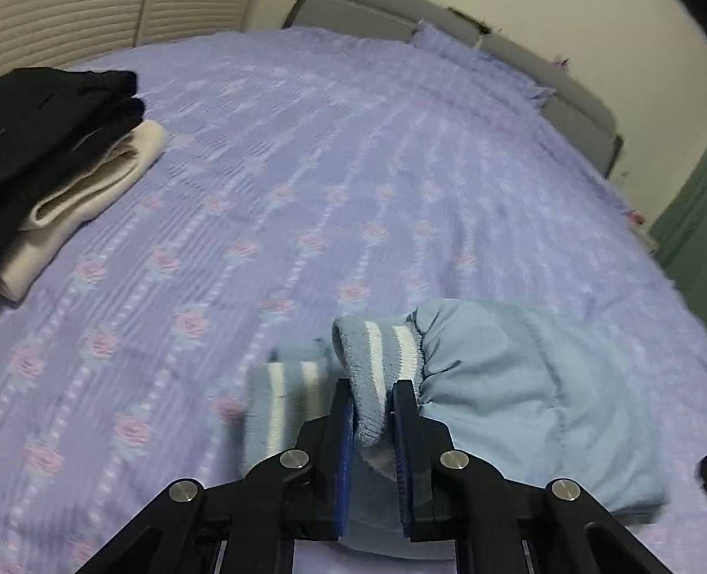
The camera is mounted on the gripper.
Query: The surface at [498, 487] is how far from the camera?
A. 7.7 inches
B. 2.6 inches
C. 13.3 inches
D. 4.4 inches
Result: B.
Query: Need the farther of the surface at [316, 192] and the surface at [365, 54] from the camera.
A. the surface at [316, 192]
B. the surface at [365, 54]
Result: B.
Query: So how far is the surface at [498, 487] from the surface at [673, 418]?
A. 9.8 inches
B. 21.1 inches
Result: B.
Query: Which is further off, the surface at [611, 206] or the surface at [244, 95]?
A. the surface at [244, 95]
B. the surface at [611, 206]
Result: B.
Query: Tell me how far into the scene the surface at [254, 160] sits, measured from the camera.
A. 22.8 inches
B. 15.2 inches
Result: B.
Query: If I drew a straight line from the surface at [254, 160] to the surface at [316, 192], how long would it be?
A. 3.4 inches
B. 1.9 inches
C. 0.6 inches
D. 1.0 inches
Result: A.
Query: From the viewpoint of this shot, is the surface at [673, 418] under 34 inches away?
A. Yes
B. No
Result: A.
